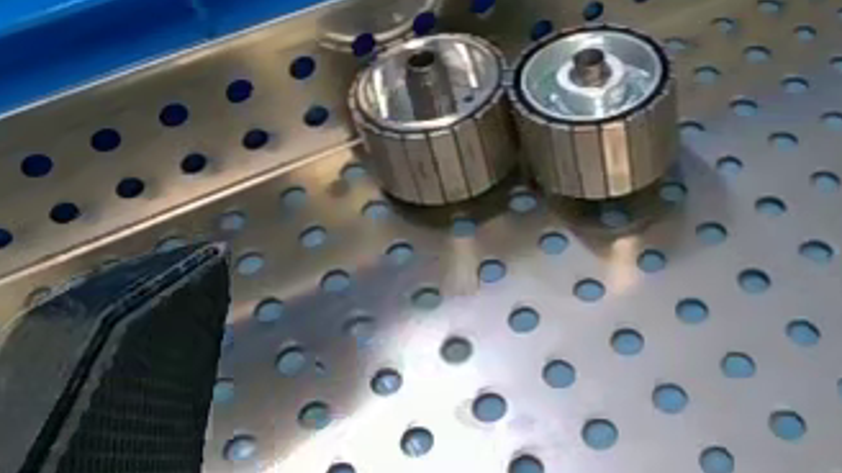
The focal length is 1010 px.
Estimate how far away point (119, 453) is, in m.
0.072
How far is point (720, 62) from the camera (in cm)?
25.7
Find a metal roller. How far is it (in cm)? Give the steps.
Pixel: (591, 93)
Edge pixels: (520, 129), (676, 97)
Apparent span = sqrt((676 - 520)**2 + (129 - 97)**2) = 159 px
Physical span ~ 3.3 cm
Distance = focal length * physical span / apparent span = 1010 * 3.3 / 159 = 21.0 cm
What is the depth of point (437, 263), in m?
0.219
